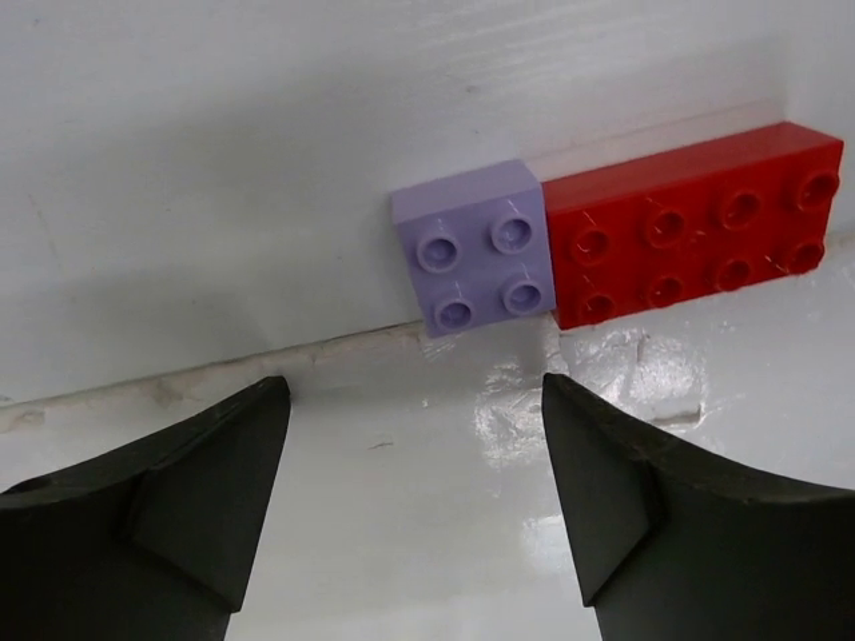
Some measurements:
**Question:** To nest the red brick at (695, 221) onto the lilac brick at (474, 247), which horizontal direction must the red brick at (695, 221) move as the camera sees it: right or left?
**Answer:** Left

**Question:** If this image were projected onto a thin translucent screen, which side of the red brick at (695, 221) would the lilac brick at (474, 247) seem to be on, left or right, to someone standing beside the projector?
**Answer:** Left

